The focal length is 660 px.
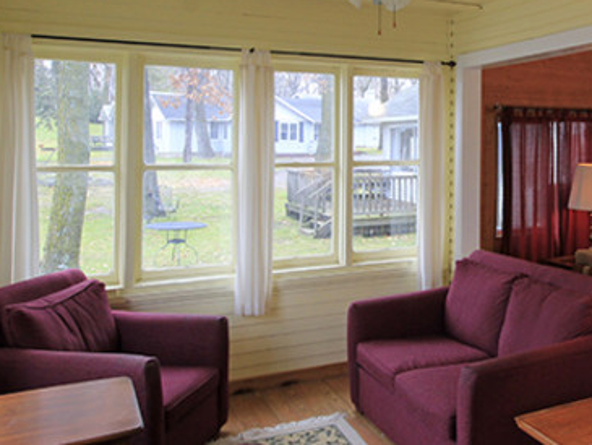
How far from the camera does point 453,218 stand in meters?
4.90

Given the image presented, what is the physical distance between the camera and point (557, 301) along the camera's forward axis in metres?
3.27

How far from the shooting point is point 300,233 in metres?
4.72

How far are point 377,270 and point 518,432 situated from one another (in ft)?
6.80

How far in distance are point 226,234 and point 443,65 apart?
2.01 metres

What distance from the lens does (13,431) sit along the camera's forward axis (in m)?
2.58

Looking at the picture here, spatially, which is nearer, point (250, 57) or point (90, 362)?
point (90, 362)

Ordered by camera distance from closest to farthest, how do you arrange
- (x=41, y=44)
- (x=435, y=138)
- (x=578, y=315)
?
(x=578, y=315) < (x=41, y=44) < (x=435, y=138)

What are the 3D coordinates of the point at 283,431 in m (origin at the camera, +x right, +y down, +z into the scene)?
(-0.05, 1.16, 3.88)

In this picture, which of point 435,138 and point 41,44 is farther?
point 435,138

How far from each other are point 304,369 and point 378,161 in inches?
61.1

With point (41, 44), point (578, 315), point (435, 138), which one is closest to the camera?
point (578, 315)

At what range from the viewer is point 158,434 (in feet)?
10.3

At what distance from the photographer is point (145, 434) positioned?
3.13 m

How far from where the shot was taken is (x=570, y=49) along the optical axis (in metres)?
3.59

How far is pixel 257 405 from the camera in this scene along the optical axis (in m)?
4.31

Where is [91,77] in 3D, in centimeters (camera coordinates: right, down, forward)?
(-124, -91, 424)

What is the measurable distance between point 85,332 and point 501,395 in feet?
6.93

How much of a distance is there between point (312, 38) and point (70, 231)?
1960 mm

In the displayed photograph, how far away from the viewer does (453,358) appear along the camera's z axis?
3.64 meters

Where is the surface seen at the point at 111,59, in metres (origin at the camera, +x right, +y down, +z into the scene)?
(-1.13, -1.02, 4.24)

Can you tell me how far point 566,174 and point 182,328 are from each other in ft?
10.6

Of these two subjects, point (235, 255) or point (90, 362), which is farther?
point (235, 255)
